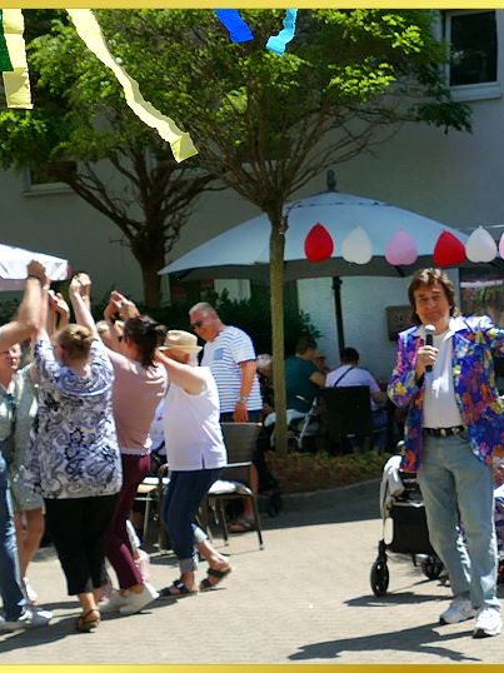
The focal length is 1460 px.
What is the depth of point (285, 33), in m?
6.61
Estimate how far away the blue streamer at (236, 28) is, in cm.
646.5
